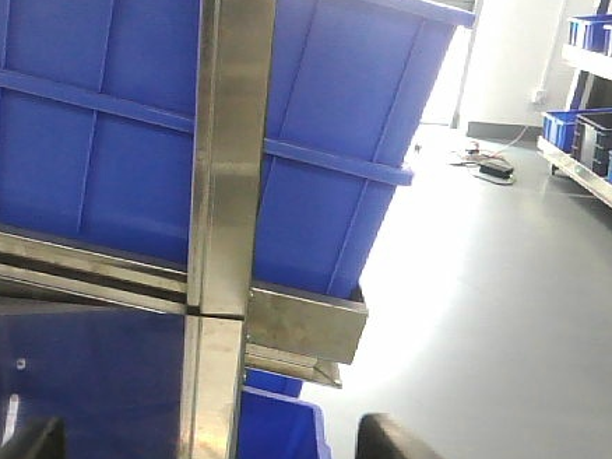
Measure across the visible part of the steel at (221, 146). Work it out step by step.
Real size ≈ 6.2 cm
Edge pixels: (195, 145), (262, 149)
Apparent size = √((262 − 195)² + (149 − 145)²) = 67 px
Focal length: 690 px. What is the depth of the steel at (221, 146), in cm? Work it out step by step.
Depth = focal length × real size / apparent size = 690 × 6.2 / 67 = 63.9 cm
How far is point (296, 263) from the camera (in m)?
0.792
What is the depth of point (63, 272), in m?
0.760
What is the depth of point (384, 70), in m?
0.694
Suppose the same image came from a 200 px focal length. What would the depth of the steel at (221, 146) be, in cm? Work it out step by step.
Depth = focal length × real size / apparent size = 200 × 6.2 / 67 = 18.5 cm
